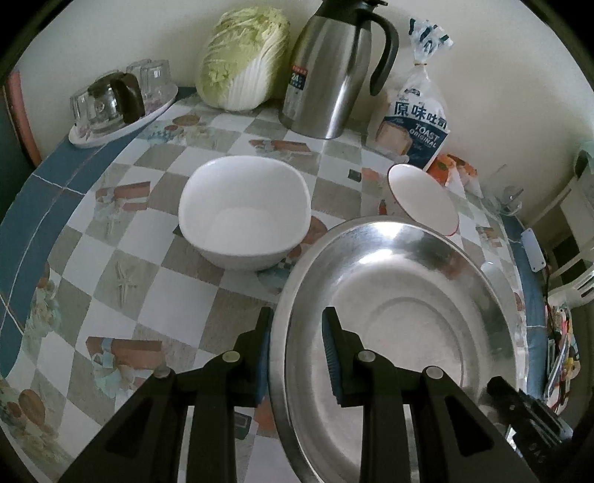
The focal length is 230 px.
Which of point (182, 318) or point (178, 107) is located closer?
point (182, 318)

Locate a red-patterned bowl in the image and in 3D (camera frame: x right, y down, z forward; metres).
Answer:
[423, 197], at (0.180, -0.081, 0.278)

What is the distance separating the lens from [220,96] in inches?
11.88

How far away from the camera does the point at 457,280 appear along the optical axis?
0.561ft

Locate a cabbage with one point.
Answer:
(245, 56)

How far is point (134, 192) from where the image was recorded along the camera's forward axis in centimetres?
23.3

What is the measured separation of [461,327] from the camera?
15.8cm

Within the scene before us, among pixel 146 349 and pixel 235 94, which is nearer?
pixel 146 349

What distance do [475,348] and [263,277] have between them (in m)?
0.218

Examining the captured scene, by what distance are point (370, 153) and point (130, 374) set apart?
0.466 metres

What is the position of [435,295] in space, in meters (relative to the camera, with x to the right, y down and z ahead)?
(0.122, 0.036, 0.170)

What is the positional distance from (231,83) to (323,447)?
44.3 centimetres

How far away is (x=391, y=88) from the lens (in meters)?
0.280

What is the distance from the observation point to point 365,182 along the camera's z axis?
32.1 cm

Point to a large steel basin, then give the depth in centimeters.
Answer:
(401, 320), 15.5 centimeters

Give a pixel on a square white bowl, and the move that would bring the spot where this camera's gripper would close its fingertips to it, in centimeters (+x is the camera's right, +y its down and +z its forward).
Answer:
[245,212], offset (-5.7, -8.3, 12.1)

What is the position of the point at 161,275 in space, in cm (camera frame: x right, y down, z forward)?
(-13.3, 2.0, 19.7)

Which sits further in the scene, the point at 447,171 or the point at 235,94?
the point at 447,171

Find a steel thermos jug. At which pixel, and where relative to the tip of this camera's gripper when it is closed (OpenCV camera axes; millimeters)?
(334, 71), offset (58, -311, 125)

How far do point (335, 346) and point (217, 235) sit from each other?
0.600 feet

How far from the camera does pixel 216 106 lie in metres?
0.332

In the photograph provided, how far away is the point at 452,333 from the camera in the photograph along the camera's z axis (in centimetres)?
15.6

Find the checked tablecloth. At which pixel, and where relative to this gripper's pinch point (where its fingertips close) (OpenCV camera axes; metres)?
(123, 260), offset (-0.185, -0.029, 0.062)
